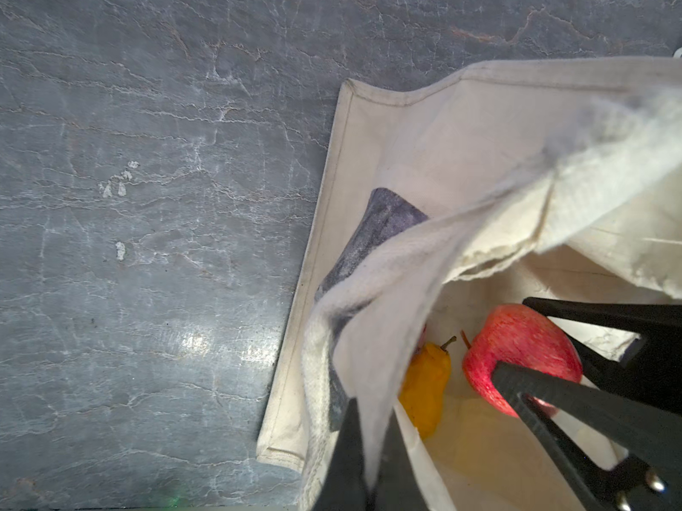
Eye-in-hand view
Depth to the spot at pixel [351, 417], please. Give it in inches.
3.1 inches
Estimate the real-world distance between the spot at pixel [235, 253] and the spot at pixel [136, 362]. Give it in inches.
4.9 inches
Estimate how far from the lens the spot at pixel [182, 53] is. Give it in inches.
9.6 inches
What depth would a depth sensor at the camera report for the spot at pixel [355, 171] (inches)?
11.2 inches
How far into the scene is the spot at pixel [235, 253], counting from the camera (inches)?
10.9 inches
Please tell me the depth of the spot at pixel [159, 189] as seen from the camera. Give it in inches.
10.1 inches
